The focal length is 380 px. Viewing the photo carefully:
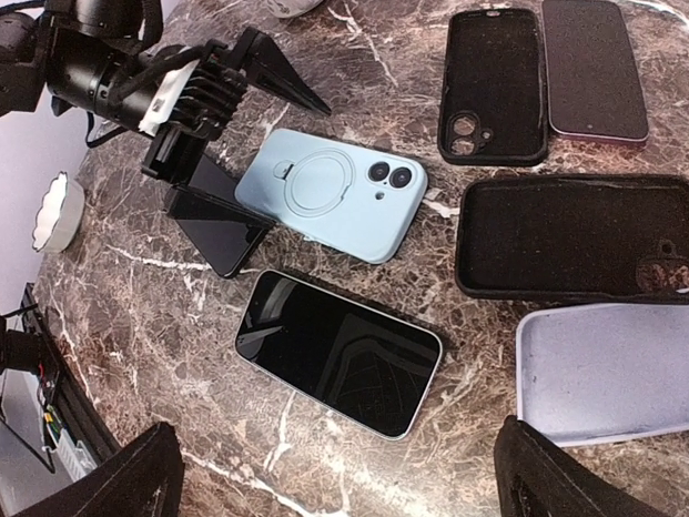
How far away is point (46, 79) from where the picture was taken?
0.183 metres

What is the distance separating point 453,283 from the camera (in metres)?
0.226

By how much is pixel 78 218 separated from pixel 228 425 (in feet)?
1.435

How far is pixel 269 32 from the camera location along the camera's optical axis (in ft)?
1.304

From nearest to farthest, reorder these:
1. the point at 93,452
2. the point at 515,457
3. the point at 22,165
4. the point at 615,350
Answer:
the point at 515,457, the point at 615,350, the point at 93,452, the point at 22,165

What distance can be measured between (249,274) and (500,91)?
0.239 meters

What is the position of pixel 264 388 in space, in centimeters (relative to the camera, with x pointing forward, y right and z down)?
(26.5, -5.9, 9.6)

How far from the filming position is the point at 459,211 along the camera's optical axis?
22.3 cm

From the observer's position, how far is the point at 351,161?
0.269 meters

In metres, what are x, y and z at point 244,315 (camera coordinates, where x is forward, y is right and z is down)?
(0.292, -0.079, 0.045)

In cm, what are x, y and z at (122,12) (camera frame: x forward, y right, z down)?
(17.6, -13.9, -15.5)

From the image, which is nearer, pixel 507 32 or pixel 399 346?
pixel 399 346

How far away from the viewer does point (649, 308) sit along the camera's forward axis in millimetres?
164

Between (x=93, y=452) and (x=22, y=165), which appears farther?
(x=22, y=165)

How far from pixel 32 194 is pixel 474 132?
737mm

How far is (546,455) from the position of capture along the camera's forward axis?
2.83 inches

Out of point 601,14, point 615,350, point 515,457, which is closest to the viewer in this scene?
point 515,457

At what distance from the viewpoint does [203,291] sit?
0.320 metres

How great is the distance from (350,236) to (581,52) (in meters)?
0.221

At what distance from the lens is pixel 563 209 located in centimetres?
19.6

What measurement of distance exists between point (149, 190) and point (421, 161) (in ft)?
1.079

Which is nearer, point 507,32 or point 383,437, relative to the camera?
point 383,437

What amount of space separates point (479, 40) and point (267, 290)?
25.8cm
